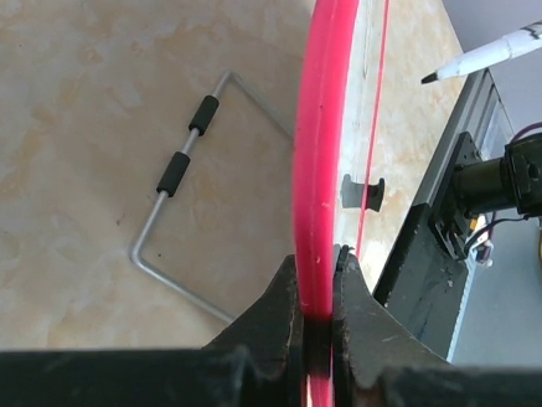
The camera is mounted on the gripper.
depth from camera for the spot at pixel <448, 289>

Depth: 515 mm.

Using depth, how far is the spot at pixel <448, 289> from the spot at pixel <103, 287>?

Just about 389 mm.

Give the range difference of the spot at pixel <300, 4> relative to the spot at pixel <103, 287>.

Roughly 168 mm.

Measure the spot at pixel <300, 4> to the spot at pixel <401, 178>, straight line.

200 mm

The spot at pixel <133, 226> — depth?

Looks like 263 mm.

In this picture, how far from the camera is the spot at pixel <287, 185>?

It's roughly 359 mm from the lens.

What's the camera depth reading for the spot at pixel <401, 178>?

Estimated at 497 mm.

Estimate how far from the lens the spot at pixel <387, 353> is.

It's about 72 mm away.

